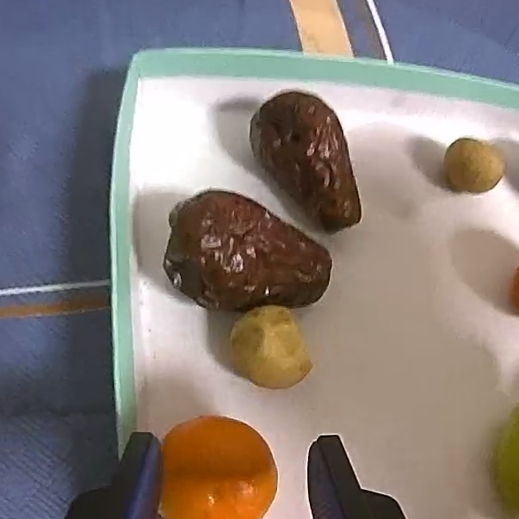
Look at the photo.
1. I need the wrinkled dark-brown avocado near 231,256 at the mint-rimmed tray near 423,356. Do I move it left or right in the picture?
Right.
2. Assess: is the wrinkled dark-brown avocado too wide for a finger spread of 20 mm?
Yes.
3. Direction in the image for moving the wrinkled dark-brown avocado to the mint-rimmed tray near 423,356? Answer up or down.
Down.
